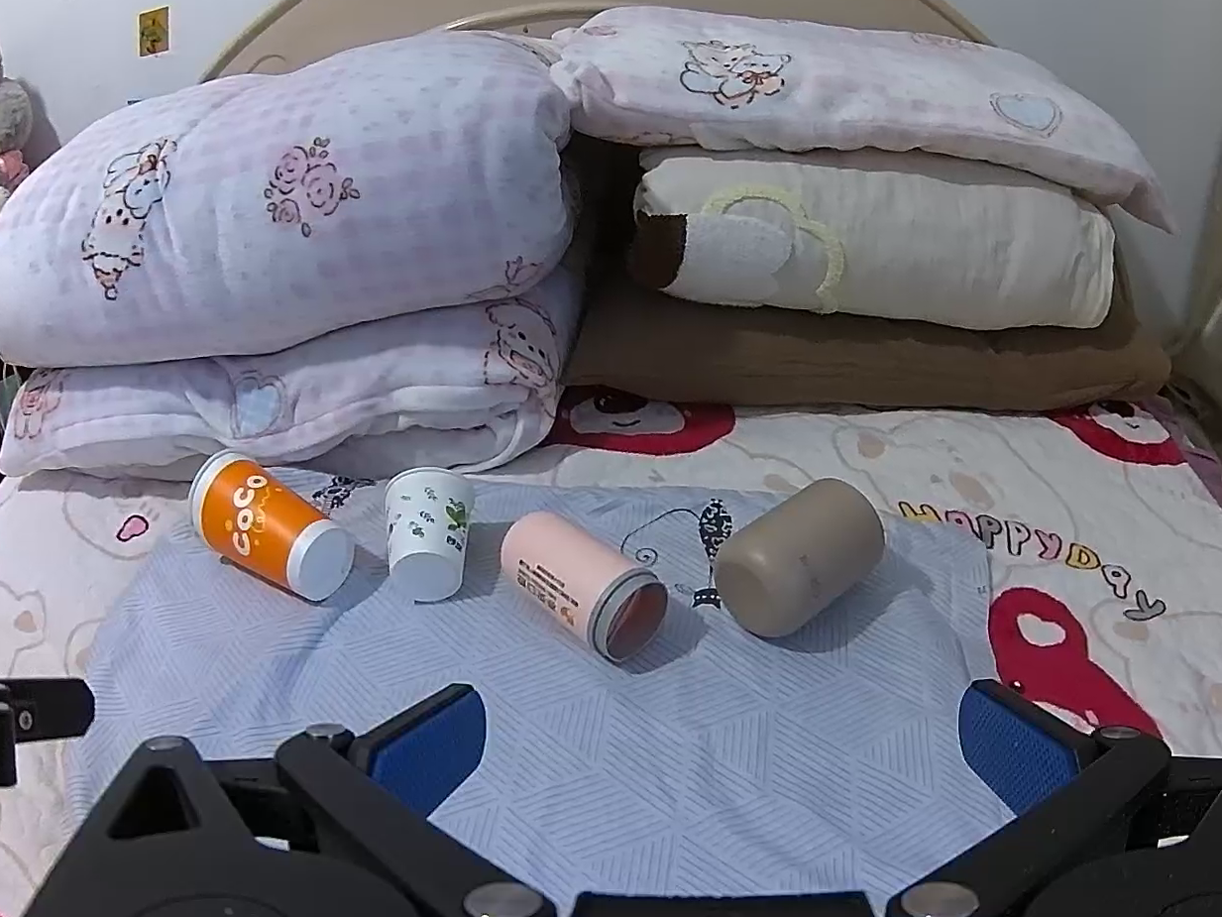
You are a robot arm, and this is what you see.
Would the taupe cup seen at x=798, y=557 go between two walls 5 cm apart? no
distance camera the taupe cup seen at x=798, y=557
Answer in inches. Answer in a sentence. The taupe cup seen at x=798, y=557 lies at roughly 18.4 in from the camera.
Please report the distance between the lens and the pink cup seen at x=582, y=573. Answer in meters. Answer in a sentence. Looking through the camera, the pink cup seen at x=582, y=573 is about 0.458 m away.
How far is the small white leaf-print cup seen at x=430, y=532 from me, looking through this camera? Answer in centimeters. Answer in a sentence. Along the camera's viewing axis, the small white leaf-print cup seen at x=430, y=532 is 48.8 cm out.
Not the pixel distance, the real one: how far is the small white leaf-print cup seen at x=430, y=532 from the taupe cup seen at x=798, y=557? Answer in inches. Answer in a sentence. The taupe cup seen at x=798, y=557 lies at a distance from the small white leaf-print cup seen at x=430, y=532 of about 9.9 in.
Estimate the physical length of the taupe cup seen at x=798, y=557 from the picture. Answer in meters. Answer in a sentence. Judging from the image, the taupe cup seen at x=798, y=557 is about 0.122 m long.
